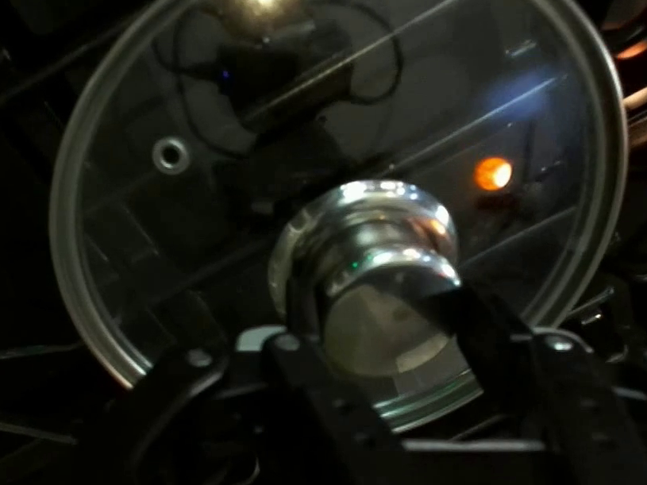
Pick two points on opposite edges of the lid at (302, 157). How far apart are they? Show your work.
Physical span ≈ 18.0 cm
Edges: (52, 193), (623, 112)
Span in the image = sqrt((623 - 52)^2 + (193 - 112)^2) = 577 px
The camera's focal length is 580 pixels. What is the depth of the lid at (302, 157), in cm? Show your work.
Depth = focal length * physical span / span in the image = 580 * 18.0 / 577 = 18.1 cm
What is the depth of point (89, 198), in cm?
18.1
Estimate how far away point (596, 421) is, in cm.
9.3
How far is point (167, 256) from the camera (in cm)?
20.4
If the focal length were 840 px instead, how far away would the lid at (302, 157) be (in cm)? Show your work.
Depth = focal length * physical span / span in the image = 840 * 18.0 / 577 = 26.2 cm
